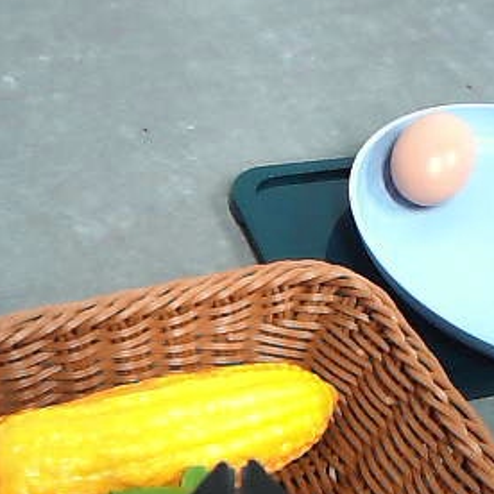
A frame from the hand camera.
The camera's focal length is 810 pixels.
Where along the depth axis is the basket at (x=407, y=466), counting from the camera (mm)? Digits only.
300

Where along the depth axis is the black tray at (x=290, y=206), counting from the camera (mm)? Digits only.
445

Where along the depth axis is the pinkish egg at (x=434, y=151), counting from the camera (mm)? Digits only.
433

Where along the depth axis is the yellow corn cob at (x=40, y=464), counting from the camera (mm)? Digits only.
254

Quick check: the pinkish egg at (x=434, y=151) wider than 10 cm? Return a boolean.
False

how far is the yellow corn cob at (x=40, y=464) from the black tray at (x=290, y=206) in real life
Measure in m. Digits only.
0.232

